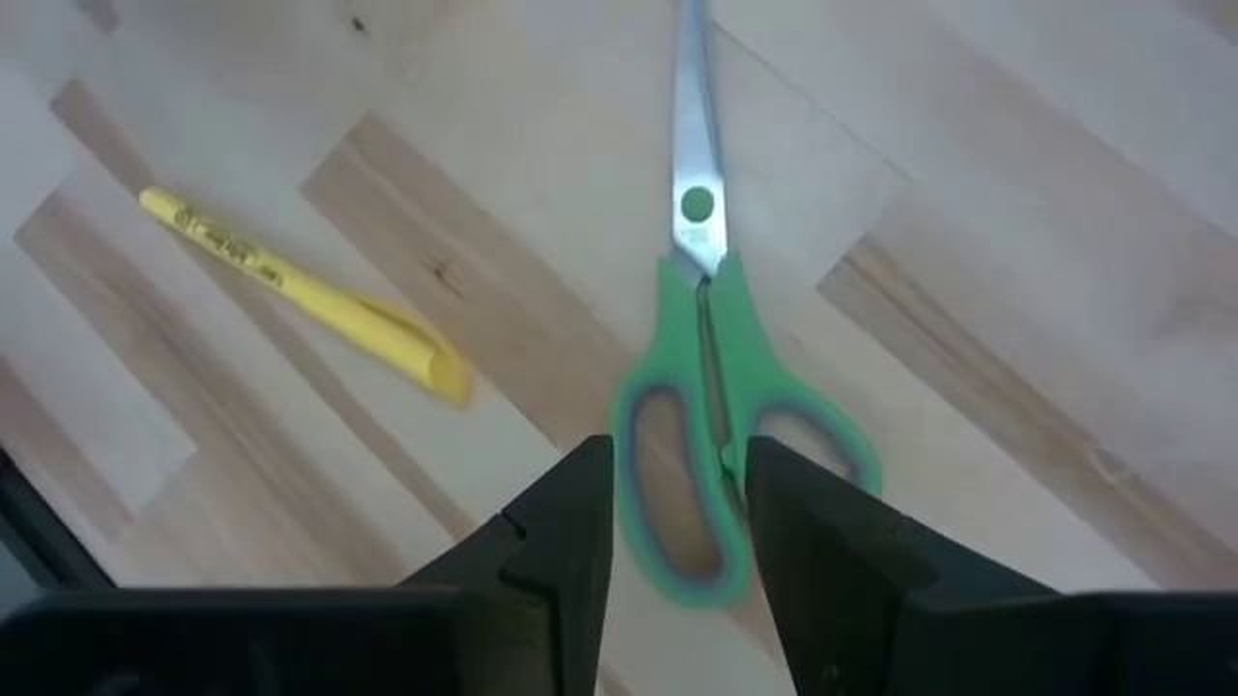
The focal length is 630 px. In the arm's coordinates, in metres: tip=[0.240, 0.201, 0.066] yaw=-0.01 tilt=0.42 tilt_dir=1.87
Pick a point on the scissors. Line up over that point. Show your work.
Scissors: at (741, 383)
Going straight down, the gripper lands at: (690, 424)
Error right in the image ≈ 0.015 m
Error up in the image ≈ 0.012 m
Image right, in the arm's axes = (cos(yaw), sin(yaw)) = (cos(-0.01), sin(-0.01)) = (1.000, -0.010)
Image up, in the arm's axes = (-sin(yaw), cos(yaw)) = (0.010, 1.000)
Move = error right * image right + error up * image up = 0.015 * (1.000, -0.010) + 0.012 * (0.010, 1.000) = (0.015, 0.012) m
Target = tip + move = (0.240, 0.201) + (0.015, 0.012) = (0.255, 0.213) m
Length of the move = sqrt(0.015^2 + 0.012^2) = 0.019 m
Lined up already (within 0.02 m)? 0.019 < 0.02, so yes
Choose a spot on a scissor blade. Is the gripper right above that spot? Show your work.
Scissor blade: at (699, 219)
Going straight down, the gripper lands at: (690, 424)
Error right in the image ≈ 0.002 m
Error up in the image ≈ 0.063 m
Image right, in the arm's axes = (cos(yaw), sin(yaw)) = (cos(-0.01), sin(-0.01)) = (1.000, -0.010)
Image up, in the arm's axes = (-sin(yaw), cos(yaw)) = (0.010, 1.000)
Move = error right * image right + error up * image up = 0.002 * (1.000, -0.010) + 0.063 * (0.010, 1.000) = (0.003, 0.063) m
Target = tip + move = (0.240, 0.201) + (0.003, 0.063) = (0.243, 0.264) m
Length of the move = sqrt(0.003^2 + 0.063^2) = 0.063 m
Lined up (within 0.02 m)? 0.063 >= 0.02, so no
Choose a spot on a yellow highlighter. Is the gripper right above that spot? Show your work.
Yellow highlighter: at (393, 335)
Going straight down, the gripper lands at: (690, 424)
Error right in the image ≈ -0.094 m
Error up in the image ≈ 0.026 m
Image right, in the arm's axes = (cos(yaw), sin(yaw)) = (cos(-0.01), sin(-0.01)) = (1.000, -0.010)
Image up, in the arm's axes = (-sin(yaw), cos(yaw)) = (0.010, 1.000)
Move = error right * image right + error up * image up = -0.094 * (1.000, -0.010) + 0.026 * (0.010, 1.000) = (-0.094, 0.027) m
Target = tip + move = (0.240, 0.201) + (-0.094, 0.027) = (0.146, 0.228) m
Length of the move = sqrt((-0.094)^2 + 0.027^2) = 0.098 m
Lined up (within 0.02 m)? 0.098 >= 0.02, so no
